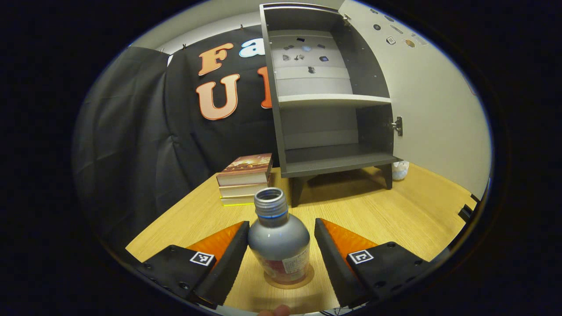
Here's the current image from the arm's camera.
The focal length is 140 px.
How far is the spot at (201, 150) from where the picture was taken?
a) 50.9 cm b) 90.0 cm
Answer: b
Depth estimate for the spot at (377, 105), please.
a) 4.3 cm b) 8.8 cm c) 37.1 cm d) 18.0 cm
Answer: c
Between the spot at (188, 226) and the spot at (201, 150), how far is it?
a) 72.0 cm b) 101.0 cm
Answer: a
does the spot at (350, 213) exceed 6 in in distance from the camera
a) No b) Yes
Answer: b
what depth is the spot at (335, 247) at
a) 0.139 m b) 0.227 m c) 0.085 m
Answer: c
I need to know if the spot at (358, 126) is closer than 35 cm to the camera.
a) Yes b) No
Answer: b
